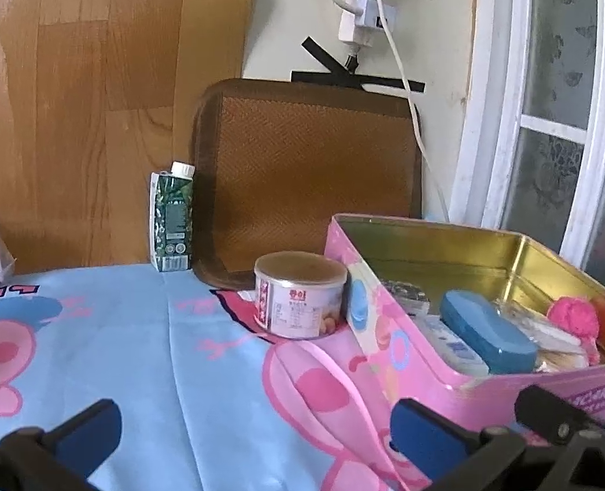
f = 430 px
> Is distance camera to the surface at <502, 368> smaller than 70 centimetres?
Yep.
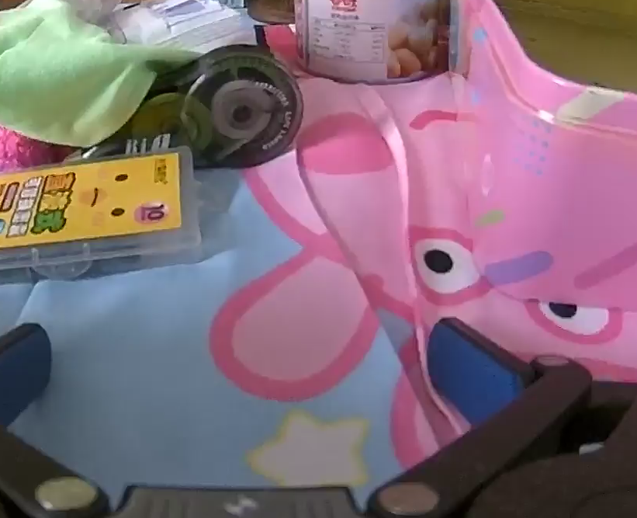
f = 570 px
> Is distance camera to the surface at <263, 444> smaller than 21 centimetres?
Yep.
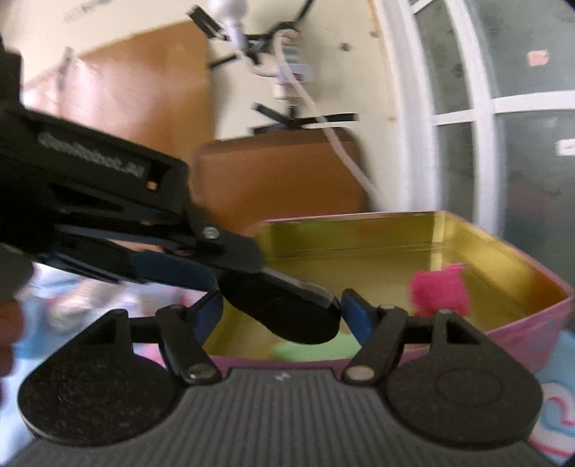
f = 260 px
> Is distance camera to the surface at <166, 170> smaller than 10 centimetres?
Yep.
